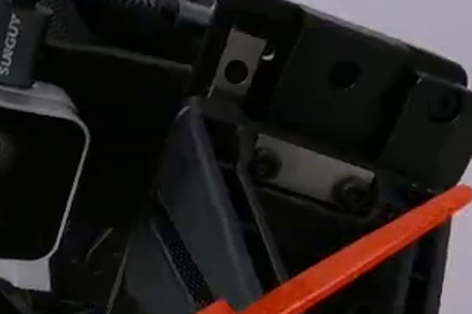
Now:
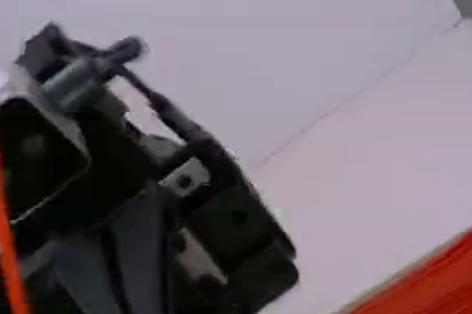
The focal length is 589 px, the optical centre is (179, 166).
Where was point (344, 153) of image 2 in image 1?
hidden
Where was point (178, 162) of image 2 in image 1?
moved
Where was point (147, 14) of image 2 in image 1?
hidden
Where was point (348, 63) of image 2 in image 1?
hidden
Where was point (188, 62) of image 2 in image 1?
hidden
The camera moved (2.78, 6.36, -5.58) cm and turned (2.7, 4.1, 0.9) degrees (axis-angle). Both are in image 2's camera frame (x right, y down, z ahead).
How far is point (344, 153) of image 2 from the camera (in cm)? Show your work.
Same point in image 1: hidden, so can't triangulate
Estimated depth ≈ 76.4 cm
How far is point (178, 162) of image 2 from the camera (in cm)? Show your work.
Same point in image 1: it moved, so can't triangulate
Estimated depth ≈ 23.3 cm
